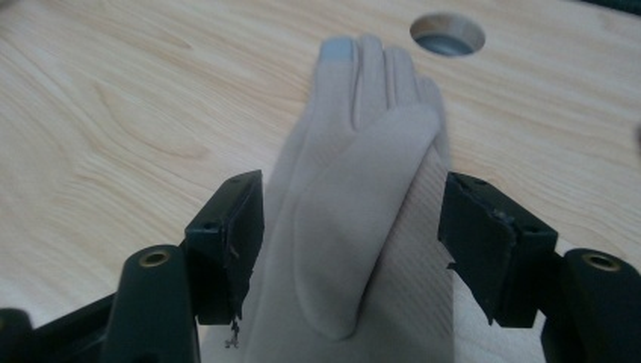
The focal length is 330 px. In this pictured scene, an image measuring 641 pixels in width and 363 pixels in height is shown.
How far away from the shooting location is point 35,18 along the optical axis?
0.24 meters

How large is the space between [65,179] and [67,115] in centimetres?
4.7

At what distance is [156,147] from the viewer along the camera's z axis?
0.17 m

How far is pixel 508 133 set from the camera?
0.572 ft

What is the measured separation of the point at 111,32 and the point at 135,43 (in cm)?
2.5

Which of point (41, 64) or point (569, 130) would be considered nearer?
point (569, 130)

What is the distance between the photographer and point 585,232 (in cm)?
14.4

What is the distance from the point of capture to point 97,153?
174 millimetres

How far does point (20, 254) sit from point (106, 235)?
0.120ft

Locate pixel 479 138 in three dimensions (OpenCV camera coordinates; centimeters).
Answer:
(8.5, -2.3, 17.3)

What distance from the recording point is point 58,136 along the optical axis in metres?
0.18

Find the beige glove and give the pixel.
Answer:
[356, 212]

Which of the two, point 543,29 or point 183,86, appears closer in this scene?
point 183,86

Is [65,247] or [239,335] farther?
[65,247]

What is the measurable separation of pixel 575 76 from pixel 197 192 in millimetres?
228

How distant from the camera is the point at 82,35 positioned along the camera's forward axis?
23.0cm

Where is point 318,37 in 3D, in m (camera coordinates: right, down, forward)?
(-0.001, -0.098, 0.223)

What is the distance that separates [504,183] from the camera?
0.518 ft
